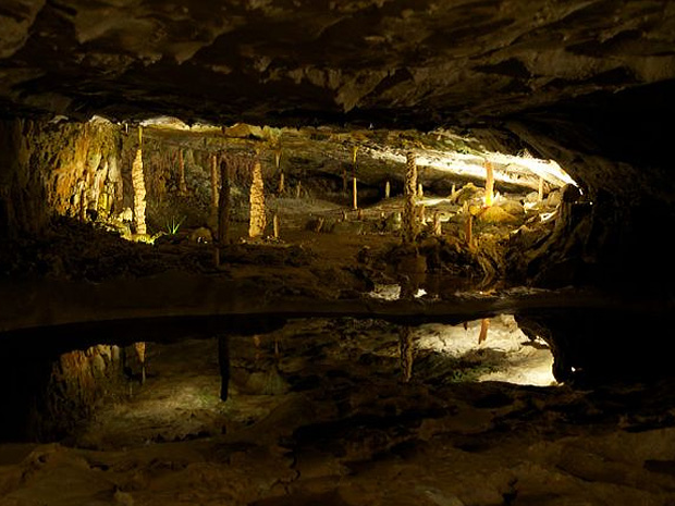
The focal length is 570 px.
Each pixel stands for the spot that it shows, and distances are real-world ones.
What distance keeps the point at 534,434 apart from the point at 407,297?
6.45 metres

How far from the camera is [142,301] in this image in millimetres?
9674

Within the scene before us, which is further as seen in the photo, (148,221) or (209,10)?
(148,221)

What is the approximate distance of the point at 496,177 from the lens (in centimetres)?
2042

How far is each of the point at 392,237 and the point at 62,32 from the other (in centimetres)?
1543

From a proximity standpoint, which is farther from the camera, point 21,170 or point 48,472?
point 21,170

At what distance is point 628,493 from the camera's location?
325 centimetres

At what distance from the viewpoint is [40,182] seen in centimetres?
1086

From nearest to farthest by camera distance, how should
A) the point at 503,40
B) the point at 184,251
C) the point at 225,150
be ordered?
the point at 503,40 → the point at 184,251 → the point at 225,150

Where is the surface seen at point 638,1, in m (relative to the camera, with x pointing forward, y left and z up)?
(3.92, -2.05, 1.71)

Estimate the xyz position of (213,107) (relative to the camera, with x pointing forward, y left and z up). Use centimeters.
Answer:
(743, 162, 191)

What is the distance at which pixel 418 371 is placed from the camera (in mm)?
6870

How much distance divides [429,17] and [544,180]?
1645 cm

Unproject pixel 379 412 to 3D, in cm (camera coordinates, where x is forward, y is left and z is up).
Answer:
(482, -35, -135)

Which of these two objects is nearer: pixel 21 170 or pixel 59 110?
pixel 59 110

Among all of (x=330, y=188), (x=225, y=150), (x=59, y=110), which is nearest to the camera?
(x=59, y=110)

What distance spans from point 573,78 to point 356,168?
14.9 m

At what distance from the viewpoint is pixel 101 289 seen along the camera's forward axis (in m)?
9.50

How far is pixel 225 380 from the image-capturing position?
641 cm

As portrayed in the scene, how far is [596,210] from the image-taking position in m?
12.6

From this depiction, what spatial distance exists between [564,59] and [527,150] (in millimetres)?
6423

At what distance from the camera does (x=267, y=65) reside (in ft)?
17.4

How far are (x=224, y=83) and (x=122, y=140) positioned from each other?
36.7ft
